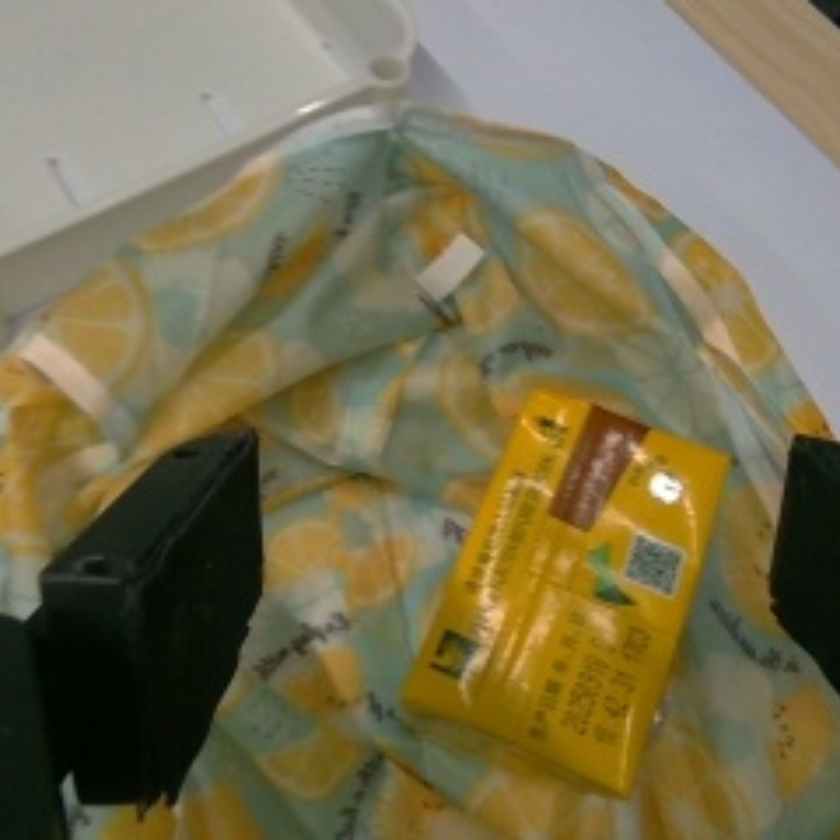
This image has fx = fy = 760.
width of the yellow packet: 3.9 centimeters
estimated depth of the lemon-print cloth: 23.6 centimeters
the yellow packet overall length: 6.1 centimeters
